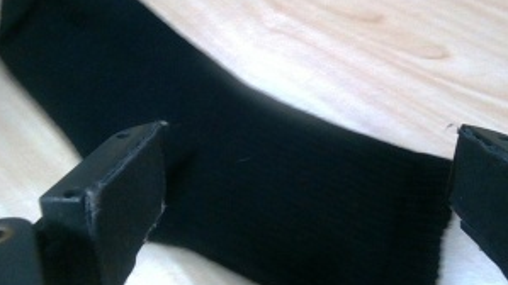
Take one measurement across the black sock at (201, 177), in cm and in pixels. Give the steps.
Physical size ≈ 8.4 cm
Endpoints: (166, 243), (249, 90)
Apparent size = √((249 − 166)² + (243 − 90)²) = 174 px
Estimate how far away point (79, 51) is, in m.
0.209
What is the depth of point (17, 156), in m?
0.183
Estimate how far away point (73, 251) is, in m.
0.065
